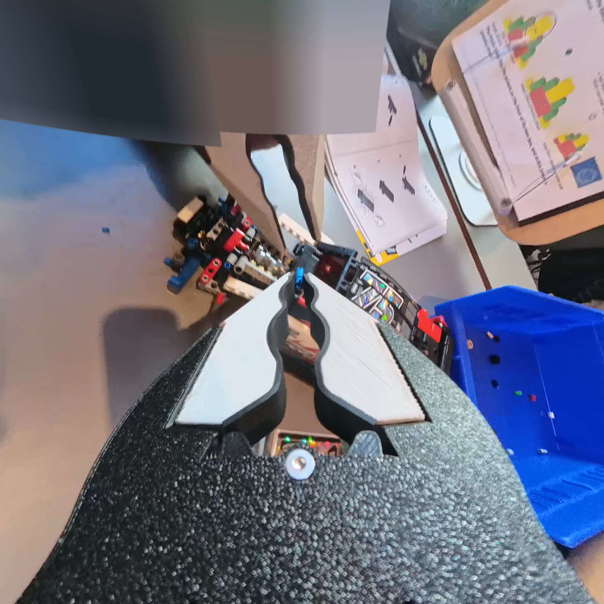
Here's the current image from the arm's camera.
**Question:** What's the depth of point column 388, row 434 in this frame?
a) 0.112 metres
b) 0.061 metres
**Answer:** b

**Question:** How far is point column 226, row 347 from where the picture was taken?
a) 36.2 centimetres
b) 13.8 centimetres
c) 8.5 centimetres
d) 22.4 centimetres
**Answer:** c

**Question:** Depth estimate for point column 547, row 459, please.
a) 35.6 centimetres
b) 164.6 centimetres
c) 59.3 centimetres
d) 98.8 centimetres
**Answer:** a

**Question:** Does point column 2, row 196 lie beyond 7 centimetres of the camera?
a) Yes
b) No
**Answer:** a

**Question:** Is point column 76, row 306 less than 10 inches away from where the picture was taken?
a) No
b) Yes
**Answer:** b

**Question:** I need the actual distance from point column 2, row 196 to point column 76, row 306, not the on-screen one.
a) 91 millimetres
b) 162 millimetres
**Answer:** a

